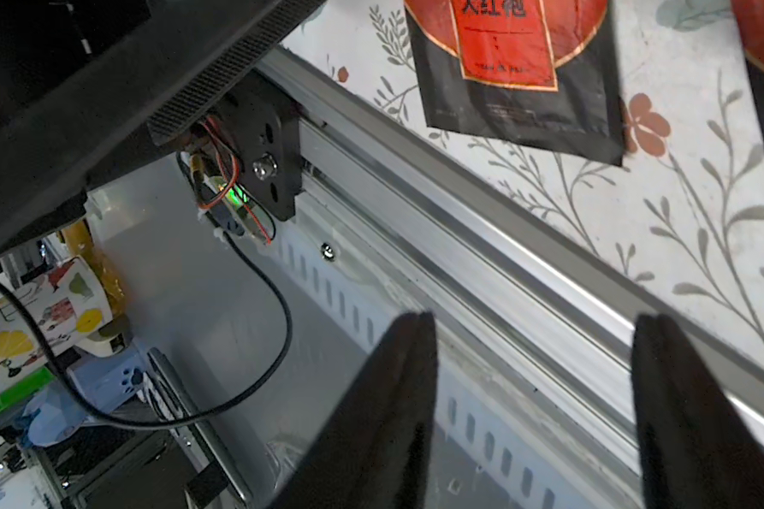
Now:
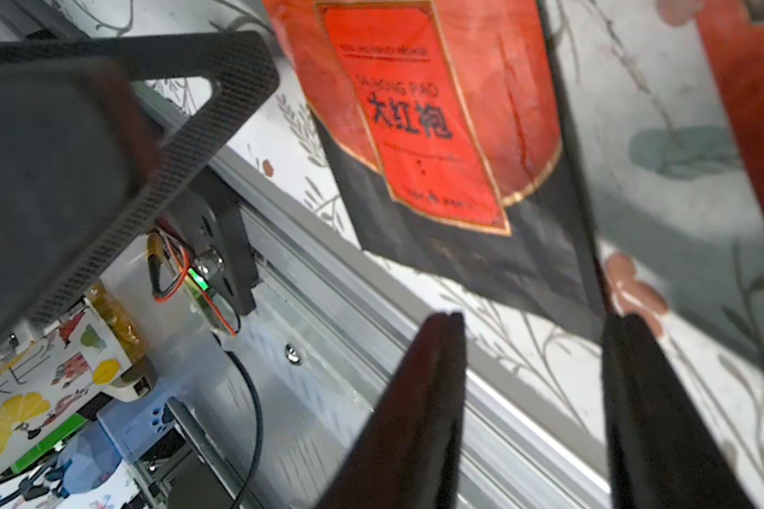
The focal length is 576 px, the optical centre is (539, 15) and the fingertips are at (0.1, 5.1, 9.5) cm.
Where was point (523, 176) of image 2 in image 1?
[574, 41]
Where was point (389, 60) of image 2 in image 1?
out of view
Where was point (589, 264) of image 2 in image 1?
[616, 105]
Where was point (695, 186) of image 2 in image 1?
[697, 34]
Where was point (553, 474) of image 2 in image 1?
[563, 312]
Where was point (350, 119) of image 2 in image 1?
[440, 13]
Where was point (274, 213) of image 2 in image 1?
[336, 119]
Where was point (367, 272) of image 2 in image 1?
[418, 159]
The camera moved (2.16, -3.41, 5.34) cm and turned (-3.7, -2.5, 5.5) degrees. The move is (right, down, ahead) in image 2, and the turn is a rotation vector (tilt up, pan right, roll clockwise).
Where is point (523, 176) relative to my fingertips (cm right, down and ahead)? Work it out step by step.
Match in image 1: (574, 41)
Lens distortion: small
Corrected for the turn = (574, 41) rotated by (3.7, 2.5, -5.5) degrees = (600, -1)
Disparity in y = -1 - 176 = -177 px
Pixels from centre = -1 - 15 = -16 px
Depth = (focal length * move down - pixels from centre * move ahead) / disparity = (576 * (-3.41) - (-16) * 5.34) / (-177) = (-1964.16 - (-85.44)) / (-177) = -1878.72 / (-177) = 10.6 cm
Right of the camera: about -0.3 cm
Down from the camera: about 2.8 cm
From the fingertips = (right, down, depth) - fingertips = (-0.3, 2.8, 10.6) - (0.1, 5.1, 9.5) = (-0.4, -2.3, 1.1) cm
Between the fingers? no
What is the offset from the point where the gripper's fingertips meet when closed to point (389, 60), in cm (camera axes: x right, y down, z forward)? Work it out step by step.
Match in image 1: out of view, so can't triangulate
Depth by eye: about 11.9 cm
Right of the camera = (x - centre x) * depth / focal length = (389 - 539) * 11.9 / 576 = -3.1 cm
Down from the camera = (y - centre y) * depth / focal length = (60 - 15) * 11.9 / 576 = 0.9 cm
From the fingertips = (right, down, depth) - fingertips = (-3.1, 0.9, 11.9) - (0.1, 5.1, 9.5) = (-3.2, -4.2, 2.4) cm
Between the fingers? no
